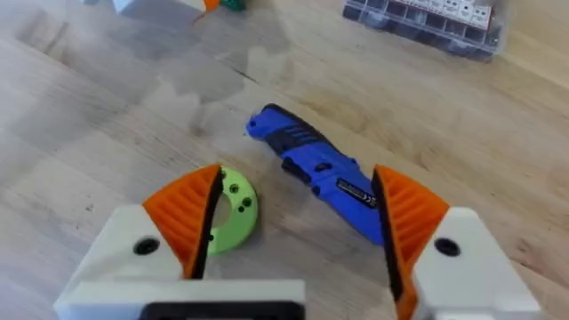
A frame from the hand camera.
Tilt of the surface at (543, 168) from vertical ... 90 deg
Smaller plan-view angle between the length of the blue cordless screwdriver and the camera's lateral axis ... 42 deg
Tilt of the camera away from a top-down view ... 11 deg
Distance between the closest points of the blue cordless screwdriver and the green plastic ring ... 3.6 centimeters
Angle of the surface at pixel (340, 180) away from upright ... 84 deg
